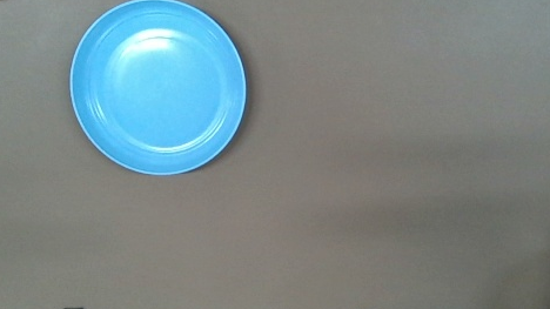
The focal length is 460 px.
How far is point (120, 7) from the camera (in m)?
0.494
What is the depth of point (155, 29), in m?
0.515
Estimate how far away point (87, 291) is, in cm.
59.3
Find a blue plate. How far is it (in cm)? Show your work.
Position in the image: (159, 86)
Edge pixels: (69, 86), (246, 86)
Span in the image = 246 - 69 = 177 px
Real span ~ 20.0 cm
Depth = focal length * real span / span in the image = 460 * 20.0 / 177 = 52.0 cm
